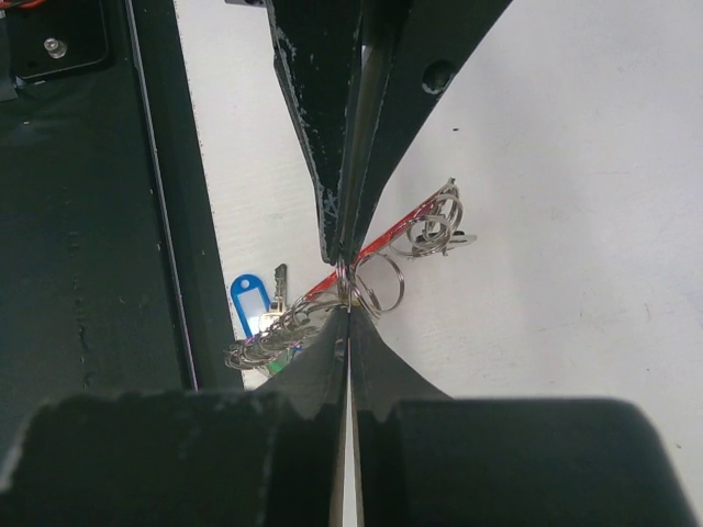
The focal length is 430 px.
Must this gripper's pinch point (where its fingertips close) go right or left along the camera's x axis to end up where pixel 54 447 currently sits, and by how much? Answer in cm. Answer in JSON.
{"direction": "left", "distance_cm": 2.1}

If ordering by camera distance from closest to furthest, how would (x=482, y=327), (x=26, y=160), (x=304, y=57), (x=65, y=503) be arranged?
(x=65, y=503) < (x=304, y=57) < (x=482, y=327) < (x=26, y=160)

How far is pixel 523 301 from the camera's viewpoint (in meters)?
0.279

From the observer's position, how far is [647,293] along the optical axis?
10.94 inches

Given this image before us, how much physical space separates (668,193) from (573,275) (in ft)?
0.288

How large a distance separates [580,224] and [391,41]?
237 millimetres

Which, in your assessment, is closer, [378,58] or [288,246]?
[378,58]

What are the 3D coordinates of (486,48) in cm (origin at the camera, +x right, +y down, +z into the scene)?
(9.6, -15.9, 30.6)

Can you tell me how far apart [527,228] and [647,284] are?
8.5 centimetres

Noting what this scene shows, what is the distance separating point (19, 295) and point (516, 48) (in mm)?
384

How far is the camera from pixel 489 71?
0.303m

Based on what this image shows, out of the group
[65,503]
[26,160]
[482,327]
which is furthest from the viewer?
[26,160]

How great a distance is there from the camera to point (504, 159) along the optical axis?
29.3 centimetres

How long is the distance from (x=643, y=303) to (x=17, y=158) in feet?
1.436

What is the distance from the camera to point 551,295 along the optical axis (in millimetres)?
279

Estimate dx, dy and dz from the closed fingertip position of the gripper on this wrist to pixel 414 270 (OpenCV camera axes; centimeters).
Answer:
(4.2, -1.7, 13.4)

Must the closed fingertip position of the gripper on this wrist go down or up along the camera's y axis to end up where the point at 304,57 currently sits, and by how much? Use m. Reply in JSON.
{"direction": "up", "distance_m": 0.067}

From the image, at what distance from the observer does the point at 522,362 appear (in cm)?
27.3

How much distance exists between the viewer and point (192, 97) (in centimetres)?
30.5

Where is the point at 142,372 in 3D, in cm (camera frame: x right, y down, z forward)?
(-13.6, 6.7, 27.6)

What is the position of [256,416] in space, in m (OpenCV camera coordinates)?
(-0.007, 0.011, 0.033)

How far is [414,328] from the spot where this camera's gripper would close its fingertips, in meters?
0.137

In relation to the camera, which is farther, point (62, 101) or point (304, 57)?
point (62, 101)

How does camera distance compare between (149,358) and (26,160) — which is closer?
(149,358)

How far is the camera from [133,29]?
0.317m

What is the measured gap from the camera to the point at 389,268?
0.932 ft

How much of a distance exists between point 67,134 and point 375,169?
27.9 centimetres
